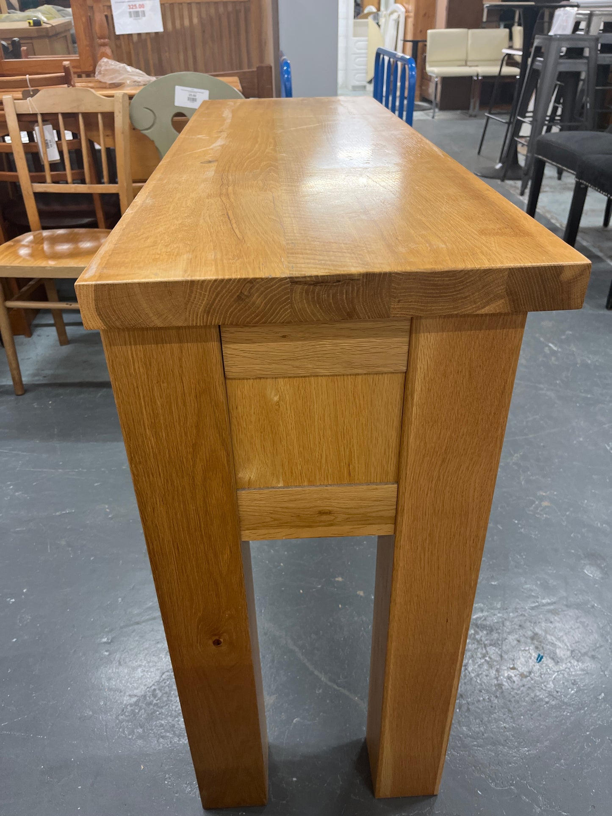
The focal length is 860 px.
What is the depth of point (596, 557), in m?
1.685
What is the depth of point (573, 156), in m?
2.993
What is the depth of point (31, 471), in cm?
199.0
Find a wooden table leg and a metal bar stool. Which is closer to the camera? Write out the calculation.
Wooden table leg: pixel (197, 548), depth ≈ 99.4 cm
Metal bar stool: pixel (546, 83), depth ≈ 379.7 cm
Depths: 99.4 < 379.7
Closer: wooden table leg
